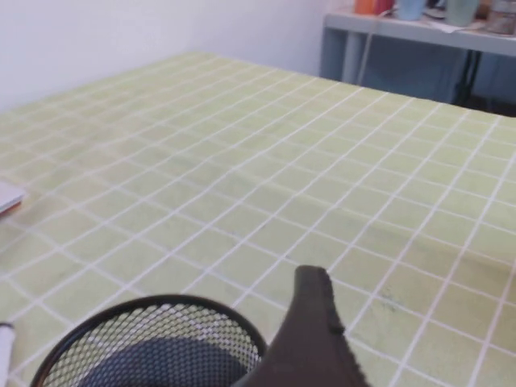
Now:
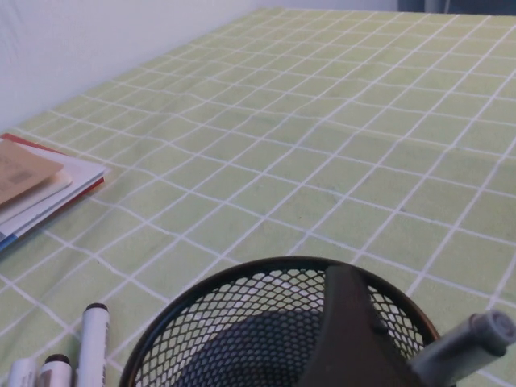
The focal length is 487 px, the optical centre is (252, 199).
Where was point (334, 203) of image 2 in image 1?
[233, 246]
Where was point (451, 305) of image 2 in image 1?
hidden
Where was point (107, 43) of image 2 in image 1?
[39, 67]
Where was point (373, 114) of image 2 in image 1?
[277, 169]
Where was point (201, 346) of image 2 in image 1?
[98, 363]
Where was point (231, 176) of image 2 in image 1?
[145, 211]
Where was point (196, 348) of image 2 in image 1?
[93, 365]
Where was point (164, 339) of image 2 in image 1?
[68, 355]
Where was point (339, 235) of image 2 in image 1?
[232, 274]
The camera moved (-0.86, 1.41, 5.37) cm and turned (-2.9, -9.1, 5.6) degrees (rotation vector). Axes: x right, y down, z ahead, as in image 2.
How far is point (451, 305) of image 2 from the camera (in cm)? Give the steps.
Match in image 1: hidden, so can't triangulate
Depth: about 26.4 cm
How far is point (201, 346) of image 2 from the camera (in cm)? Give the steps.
Match in image 1: (98, 363)
Lens distortion: small
With the camera's turn undone = (98, 363) rotated by (2.9, 9.1, -5.6) degrees = (196, 341)
Shift in x = 196 - 201 = -5 px, too small to triangulate
Depth: about 17.5 cm
